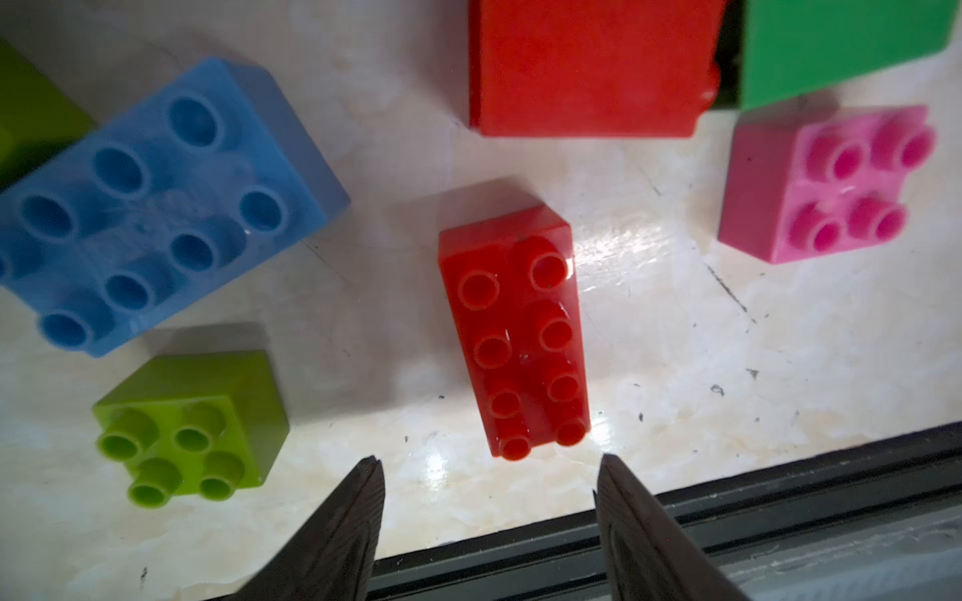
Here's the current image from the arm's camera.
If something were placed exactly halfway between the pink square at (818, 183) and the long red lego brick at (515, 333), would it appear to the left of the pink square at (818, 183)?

Yes

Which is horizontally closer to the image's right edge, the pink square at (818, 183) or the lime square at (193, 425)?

The pink square

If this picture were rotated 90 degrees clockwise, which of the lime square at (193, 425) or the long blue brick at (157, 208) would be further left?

The lime square

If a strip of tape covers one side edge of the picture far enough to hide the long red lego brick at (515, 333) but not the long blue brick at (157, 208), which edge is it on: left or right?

Right

